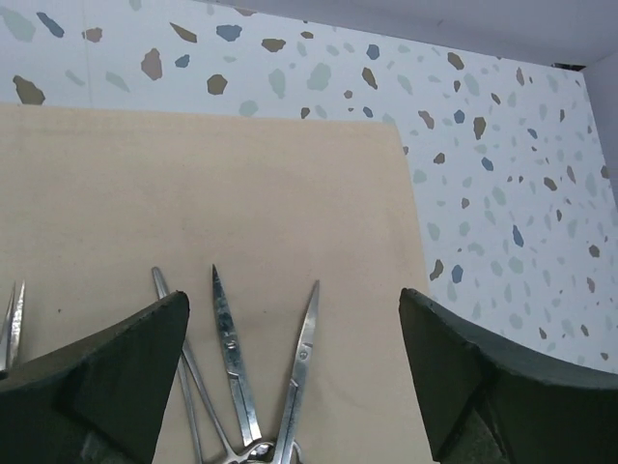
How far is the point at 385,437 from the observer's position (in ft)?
0.820

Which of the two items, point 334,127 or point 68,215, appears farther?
point 334,127

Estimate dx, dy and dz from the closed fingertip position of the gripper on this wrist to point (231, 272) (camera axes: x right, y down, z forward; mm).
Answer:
(-42, -2, 77)

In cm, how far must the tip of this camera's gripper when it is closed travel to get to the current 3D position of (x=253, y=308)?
8.6

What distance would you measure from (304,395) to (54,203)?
17.6cm

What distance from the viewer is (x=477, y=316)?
0.310m

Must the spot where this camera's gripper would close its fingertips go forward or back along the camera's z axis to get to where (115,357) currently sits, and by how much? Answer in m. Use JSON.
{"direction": "back", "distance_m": 0.056}

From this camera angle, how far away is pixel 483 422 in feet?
0.264

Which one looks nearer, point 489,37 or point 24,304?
point 24,304

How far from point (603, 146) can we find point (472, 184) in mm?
267

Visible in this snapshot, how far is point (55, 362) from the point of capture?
82mm

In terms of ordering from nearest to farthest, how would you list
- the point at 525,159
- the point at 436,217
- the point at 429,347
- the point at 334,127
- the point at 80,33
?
the point at 429,347
the point at 80,33
the point at 334,127
the point at 436,217
the point at 525,159

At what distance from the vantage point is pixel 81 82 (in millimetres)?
210

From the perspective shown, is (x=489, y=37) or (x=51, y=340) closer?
(x=51, y=340)

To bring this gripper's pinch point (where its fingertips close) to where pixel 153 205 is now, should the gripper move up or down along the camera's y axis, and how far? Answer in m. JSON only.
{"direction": "up", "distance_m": 0.041}

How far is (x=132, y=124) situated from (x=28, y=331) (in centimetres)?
12.1

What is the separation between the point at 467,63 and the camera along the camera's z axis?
0.364m

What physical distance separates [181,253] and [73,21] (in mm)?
147

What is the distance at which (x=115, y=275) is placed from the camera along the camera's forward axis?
198mm

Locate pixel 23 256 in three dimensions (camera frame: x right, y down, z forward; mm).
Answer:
(-143, 11, 182)

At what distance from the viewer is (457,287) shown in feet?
1.003

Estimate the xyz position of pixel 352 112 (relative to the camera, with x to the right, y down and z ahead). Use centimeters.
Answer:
(2.9, -9.4, 29.0)

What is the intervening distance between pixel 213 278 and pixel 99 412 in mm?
134

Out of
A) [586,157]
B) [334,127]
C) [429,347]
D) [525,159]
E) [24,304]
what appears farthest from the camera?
[586,157]

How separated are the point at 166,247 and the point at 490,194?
28.1 centimetres

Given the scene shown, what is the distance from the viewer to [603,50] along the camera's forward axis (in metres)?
0.450

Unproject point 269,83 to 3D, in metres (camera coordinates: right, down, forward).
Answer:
(-0.032, -0.106, 0.262)
